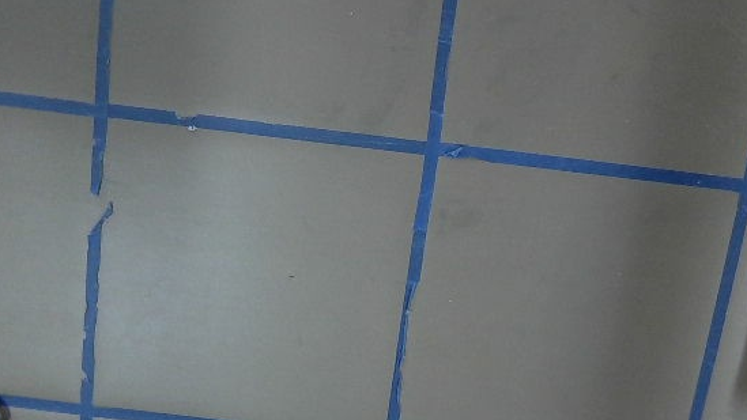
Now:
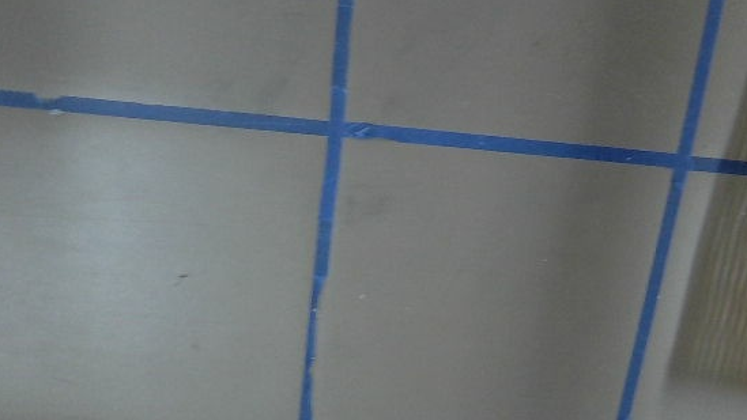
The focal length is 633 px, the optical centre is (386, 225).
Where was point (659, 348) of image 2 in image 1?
[727, 362]
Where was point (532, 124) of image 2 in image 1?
[609, 148]
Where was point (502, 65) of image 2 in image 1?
[583, 95]
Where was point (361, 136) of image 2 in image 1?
[454, 156]
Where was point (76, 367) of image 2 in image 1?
[191, 356]
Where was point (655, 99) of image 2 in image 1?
[723, 128]
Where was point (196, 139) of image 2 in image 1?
[310, 155]
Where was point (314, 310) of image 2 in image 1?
[405, 312]
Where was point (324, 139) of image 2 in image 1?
[421, 157]
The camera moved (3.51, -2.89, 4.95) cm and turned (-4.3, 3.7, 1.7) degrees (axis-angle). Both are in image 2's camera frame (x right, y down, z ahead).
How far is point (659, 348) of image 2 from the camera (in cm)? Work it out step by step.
Match in image 1: (727, 362)
Lens distortion: small
Without the rotation = (727, 362) rotated by (4.3, -3.7, -1.7) degrees = (675, 300)
Disparity in y = 300 - 348 = -48 px
Pixels from centre = 300 - 225 = 75 px
Depth = (focal length * move down - pixels from centre * move ahead) / disparity = (633 * (-2.89) - 75 * 4.95) / (-48) = (-1829.37 - 371.25) / (-48) = -2200.62 / (-48) = 45.8 cm
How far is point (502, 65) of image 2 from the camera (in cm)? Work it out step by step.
Match in image 1: (583, 95)
Lens distortion: small
Without the rotation = (583, 95) rotated by (4.3, -3.7, -1.7) degrees = (538, 42)
Disparity in x = 538 - 502 = 36 px
Pixels from centre = 538 - 386 = 152 px
Depth = (focal length * move right - pixels from centre * move ahead) / disparity = (633 * 3.51 - 152 * 4.95) / 36 = (2221.83 - 752.4) / 36 = 1469.43 / 36 = 40.8 cm
